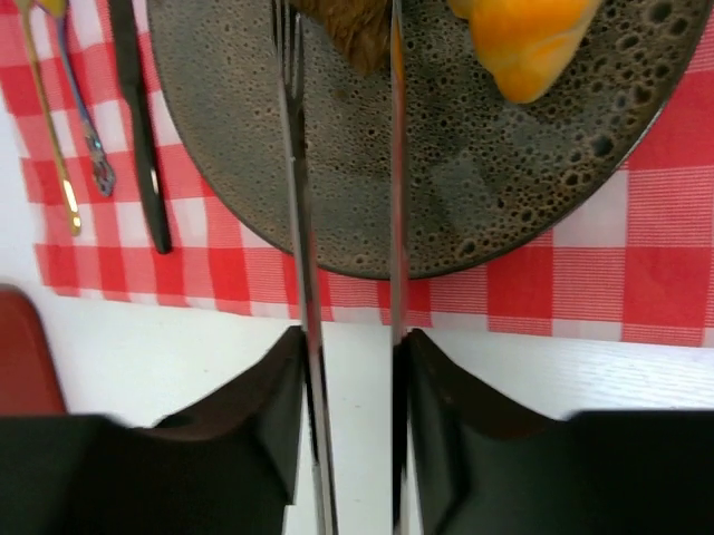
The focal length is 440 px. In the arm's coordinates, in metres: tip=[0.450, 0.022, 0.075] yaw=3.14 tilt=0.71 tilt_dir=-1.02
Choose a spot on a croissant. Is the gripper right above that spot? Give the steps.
Croissant: pixel (530, 39)
Spot straight below the gripper: (415, 285)
Offset right in the image ≈ 0.045 m
Offset up in the image ≈ 0.096 m
Image right, in the arm's axes = (cos(yaw), sin(yaw)) = (cos(3.14), sin(3.14)) = (-1.000, 0.002)
Image up, in the arm's axes = (-sin(yaw), cos(yaw)) = (-0.002, -1.000)
Move = offset right × image right + offset up × image up = 0.045 × (-1.000, 0.002) + 0.096 × (-0.002, -1.000) = (-0.045, -0.096) m
Target = tip + move = (0.450, 0.022) + (-0.045, -0.096) = (0.405, -0.074) m
Distance to move = √((-0.045)² + (-0.096)²) = 0.106 m
Lined up (within 0.02 m)? 0.106 ≥ 0.02, so no
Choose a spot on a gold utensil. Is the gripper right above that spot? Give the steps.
Gold utensil: pixel (50, 123)
Spot straight below the gripper: (415, 285)
Offset right in the image ≈ -0.276 m
Offset up in the image ≈ 0.084 m
Image right, in the arm's axes = (cos(yaw), sin(yaw)) = (cos(3.14), sin(3.14)) = (-1.000, 0.002)
Image up, in the arm's axes = (-sin(yaw), cos(yaw)) = (-0.002, -1.000)
Move = offset right × image right + offset up × image up = -0.276 × (-1.000, 0.002) + 0.084 × (-0.002, -1.000) = (0.276, -0.085) m
Target = tip + move = (0.450, 0.022) + (0.276, -0.085) = (0.726, -0.063) m
Distance to move = √(0.276² + (-0.085)²) = 0.289 m
Lined up (within 0.02 m)? 0.289 ≥ 0.02, so no
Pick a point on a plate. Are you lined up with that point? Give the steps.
Plate: pixel (446, 167)
Spot straight below the gripper: (415, 285)
Offset right in the image ≈ 0.010 m
Offset up in the image ≈ 0.054 m
Image right, in the arm's axes = (cos(yaw), sin(yaw)) = (cos(3.14), sin(3.14)) = (-1.000, 0.002)
Image up, in the arm's axes = (-sin(yaw), cos(yaw)) = (-0.002, -1.000)
Move = offset right × image right + offset up × image up = 0.010 × (-1.000, 0.002) + 0.054 × (-0.002, -1.000) = (-0.010, -0.054) m
Target = tip + move = (0.450, 0.022) + (-0.010, -0.054) = (0.440, -0.032) m
Distance to move = √((-0.010)² + (-0.054)²) = 0.055 m
Lined up (within 0.02 m)? 0.055 ≥ 0.02, so no
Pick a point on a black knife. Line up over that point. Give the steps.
Black knife: pixel (140, 134)
Spot straight below the gripper: (415, 285)
Offset right in the image ≈ -0.184 m
Offset up in the image ≈ 0.073 m
Image right, in the arm's axes = (cos(yaw), sin(yaw)) = (cos(3.14), sin(3.14)) = (-1.000, 0.002)
Image up, in the arm's axes = (-sin(yaw), cos(yaw)) = (-0.002, -1.000)
Move = offset right × image right + offset up × image up = -0.184 × (-1.000, 0.002) + 0.073 × (-0.002, -1.000) = (0.184, -0.073) m
Target = tip + move = (0.450, 0.022) + (0.184, -0.073) = (0.634, -0.051) m
Distance to move = √(0.184² + (-0.073)²) = 0.198 m
Lined up before the move (within 0.02 m)? 0.198 ≥ 0.02, so no
